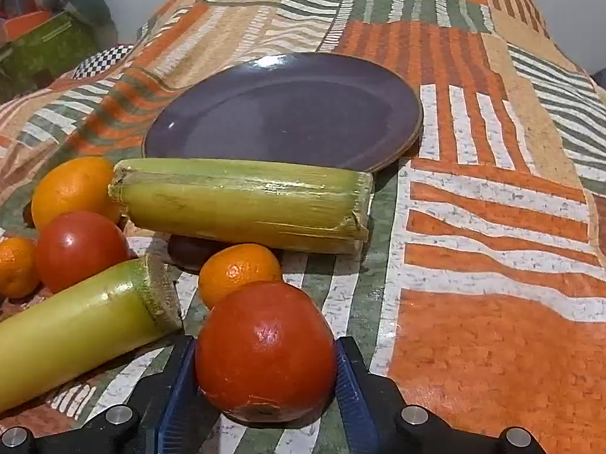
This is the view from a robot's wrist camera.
Determine the physical width of the cut yellow-green stalk seen at 307,208. 33 mm
Range to the cut yellow-green stalk seen at 307,208? 131 mm
Which has the lower depth value, the red tomato seen at 80,243 or the purple plate seen at 314,108? The red tomato
